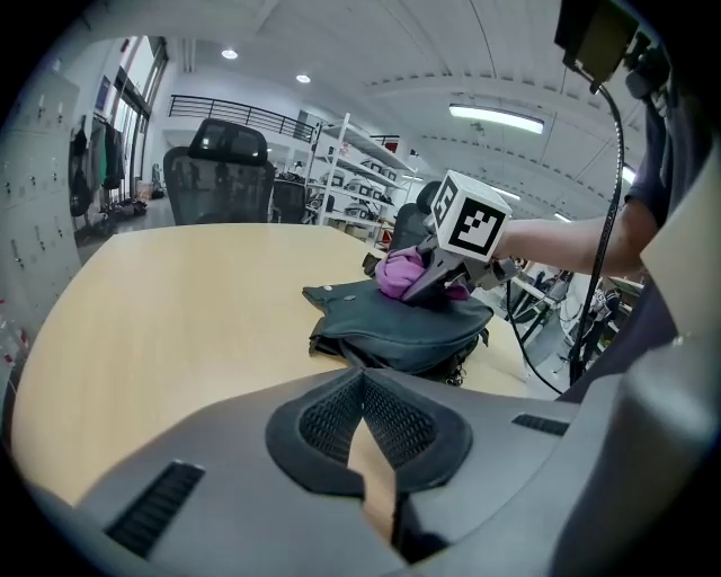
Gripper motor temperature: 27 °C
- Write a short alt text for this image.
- A gripper with a marker cube holds purple fabric over a dark bag on a light wood-coloured table.
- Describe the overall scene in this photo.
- A fisheye view shows a bright indoor workspace with a light wood-coloured table, a dark bag lying on it and a gripper holding purple fabric over the bag. An arm reaches in from the right, and a cube with black-and-white markers sits on the gripper. Behind the table are a black mesh chair, white shelves, lockers and a railing up high.
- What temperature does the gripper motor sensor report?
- 27 °C
- How far apart are the point seen at 395,333 and the spot at 404,325 in real space, point to point?
- The point seen at 395,333 and the spot at 404,325 are 0.8 inches apart.
- For this image, is the spot at 345,188 less than 60 inches away from the camera? Return a boolean.
- False
- Need the farther of the spot at 428,161 and the spot at 296,353 from the camera.
- Between the spot at 296,353 and the spot at 428,161, the one that lies farther from the camera is the spot at 428,161.
- Depth to the point seen at 395,333, please.
- From where the picture was taken, the point seen at 395,333 is about 7.1 inches away.
